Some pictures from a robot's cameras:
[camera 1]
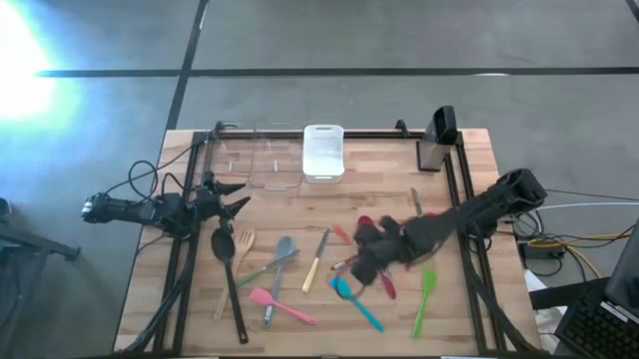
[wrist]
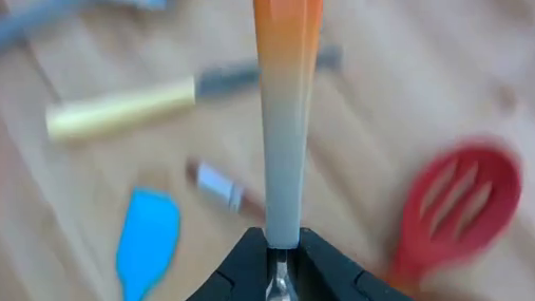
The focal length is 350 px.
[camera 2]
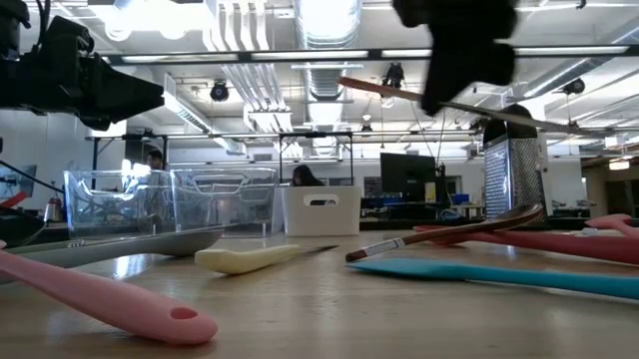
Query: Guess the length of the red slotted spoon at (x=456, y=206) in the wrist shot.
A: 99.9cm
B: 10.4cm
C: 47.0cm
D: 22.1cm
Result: B
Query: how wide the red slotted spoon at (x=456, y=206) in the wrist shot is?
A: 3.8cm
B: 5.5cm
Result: B
